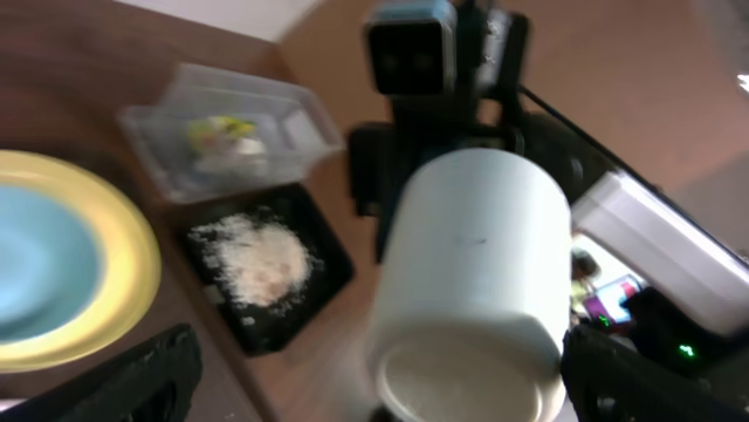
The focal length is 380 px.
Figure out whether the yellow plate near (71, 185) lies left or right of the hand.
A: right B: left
B: left
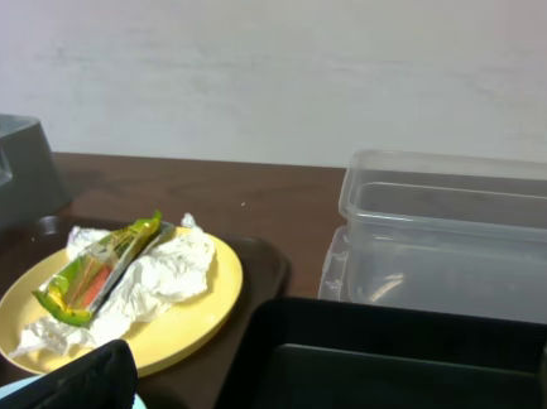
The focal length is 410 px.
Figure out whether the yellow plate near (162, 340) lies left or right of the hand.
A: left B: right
A: left
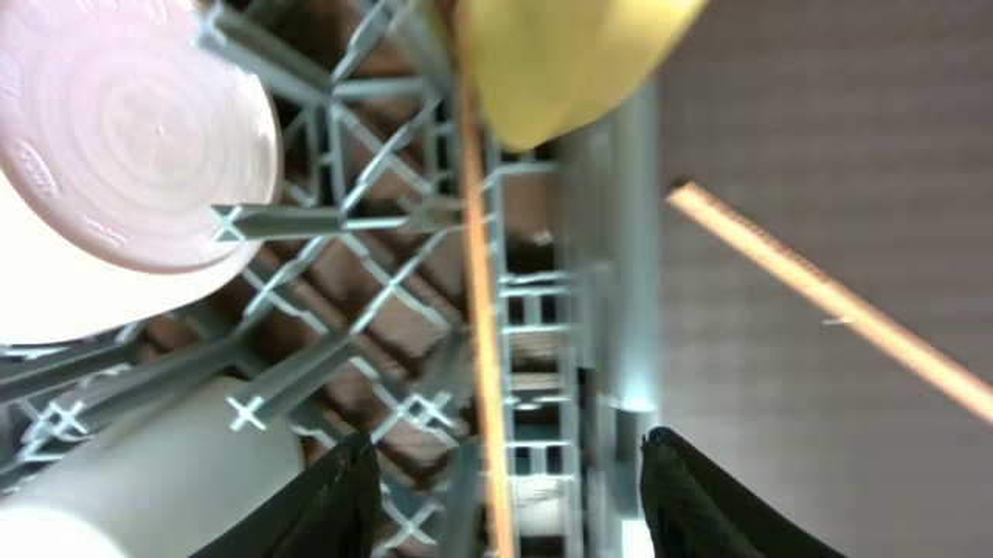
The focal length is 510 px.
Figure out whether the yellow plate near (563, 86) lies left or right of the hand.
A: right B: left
A: right
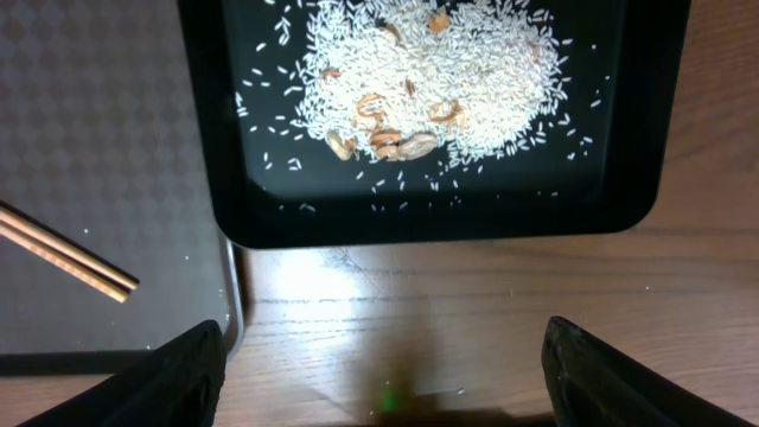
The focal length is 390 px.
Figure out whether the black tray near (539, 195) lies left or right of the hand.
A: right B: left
A: right
